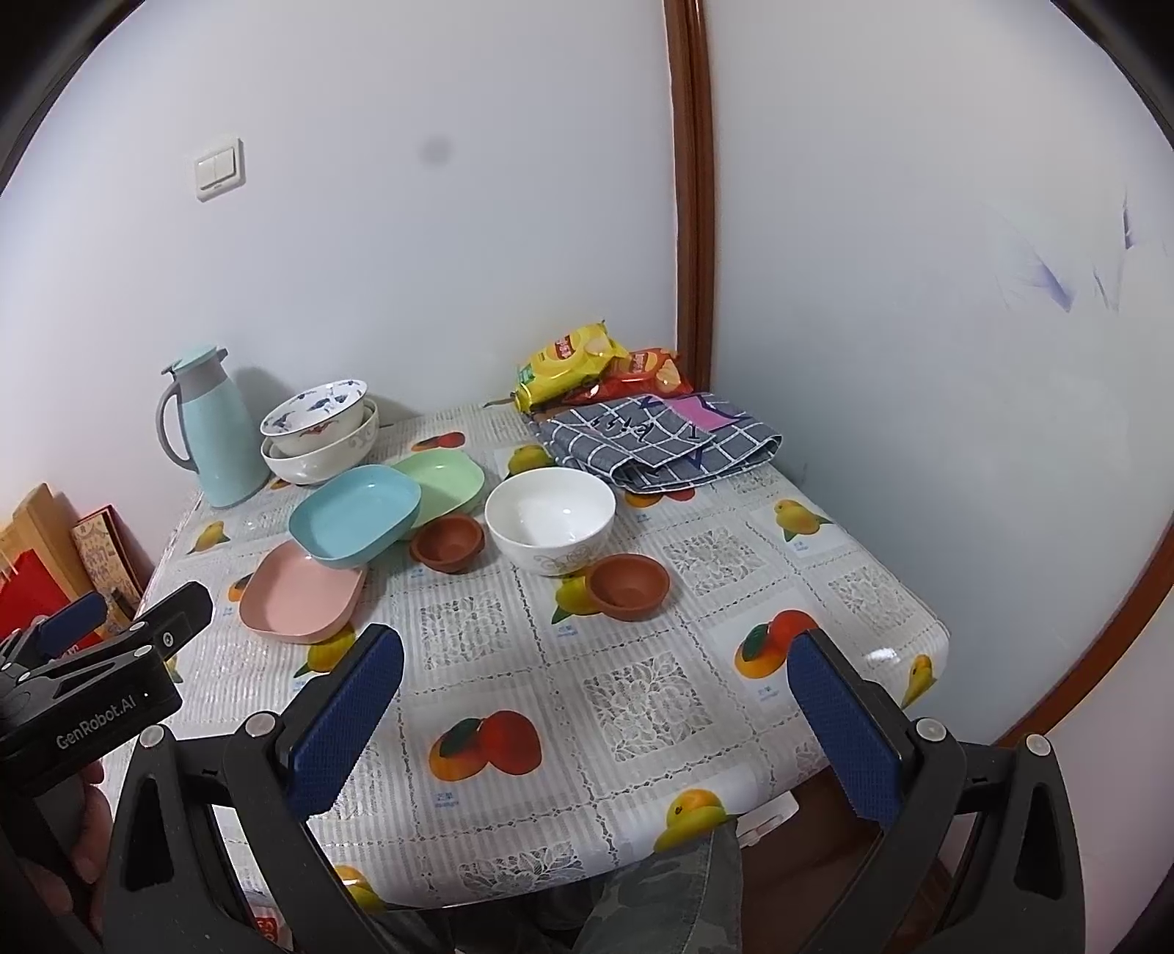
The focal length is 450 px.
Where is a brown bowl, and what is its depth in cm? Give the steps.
Location: (625, 584)
Edge pixels: (586, 587), (669, 587)
Span in the image = 669 - 586 = 83 px
Real span ≈ 7.1 cm
Distance from the camera = focal length × real span / span in the image = 450 × 7.1 / 83 = 38.5 cm
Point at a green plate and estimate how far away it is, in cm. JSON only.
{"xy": [450, 478], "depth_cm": 55.3}
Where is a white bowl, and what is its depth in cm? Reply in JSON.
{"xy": [548, 518], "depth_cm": 46.8}
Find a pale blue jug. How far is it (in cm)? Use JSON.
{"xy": [221, 439], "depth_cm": 49.3}
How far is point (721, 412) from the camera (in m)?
0.603
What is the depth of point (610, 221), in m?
0.684
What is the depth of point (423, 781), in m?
0.257
